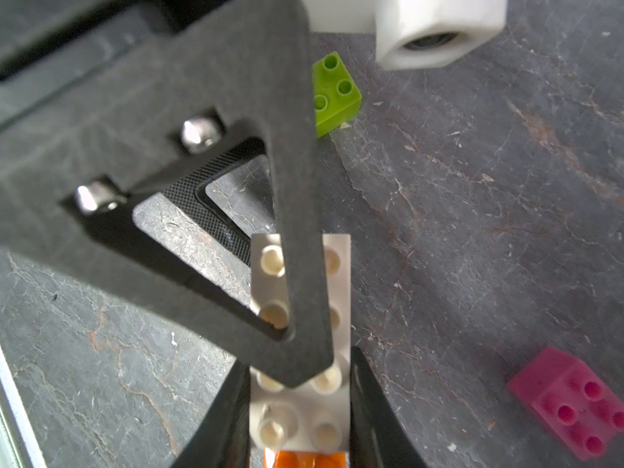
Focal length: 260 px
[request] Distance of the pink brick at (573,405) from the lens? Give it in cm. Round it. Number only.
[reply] 14
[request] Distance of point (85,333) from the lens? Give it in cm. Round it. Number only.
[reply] 17
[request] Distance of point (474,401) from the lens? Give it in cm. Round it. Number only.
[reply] 16
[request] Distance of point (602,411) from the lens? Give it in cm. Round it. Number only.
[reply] 14
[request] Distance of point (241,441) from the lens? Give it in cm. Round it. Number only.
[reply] 6
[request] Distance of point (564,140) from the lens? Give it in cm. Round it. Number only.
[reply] 16
